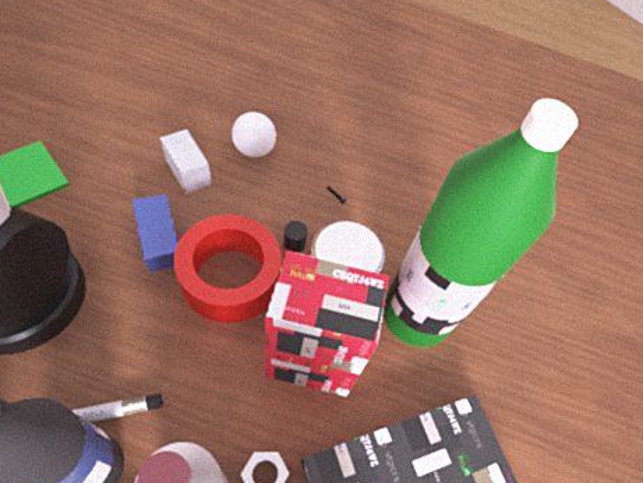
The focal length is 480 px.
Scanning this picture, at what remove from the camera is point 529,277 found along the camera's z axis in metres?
0.61

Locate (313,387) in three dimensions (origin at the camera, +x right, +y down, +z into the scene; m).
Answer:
(-0.009, 0.155, 0.502)

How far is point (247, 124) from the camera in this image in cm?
62.3

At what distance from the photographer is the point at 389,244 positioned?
615 mm

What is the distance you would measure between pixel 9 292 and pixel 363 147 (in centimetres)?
46.4

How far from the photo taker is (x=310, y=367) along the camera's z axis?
450mm

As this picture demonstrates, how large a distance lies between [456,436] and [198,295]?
299 millimetres

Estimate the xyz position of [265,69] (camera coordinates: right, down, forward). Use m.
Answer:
(-0.084, -0.263, 0.763)

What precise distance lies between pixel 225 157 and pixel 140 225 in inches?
6.36

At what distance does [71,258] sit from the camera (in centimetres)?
52.1

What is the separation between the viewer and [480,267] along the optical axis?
385 millimetres

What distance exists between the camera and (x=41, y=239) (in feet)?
1.45

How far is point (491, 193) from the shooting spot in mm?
339

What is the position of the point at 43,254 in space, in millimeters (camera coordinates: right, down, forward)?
(-253, 13, 454)

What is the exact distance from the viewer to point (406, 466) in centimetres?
44.5
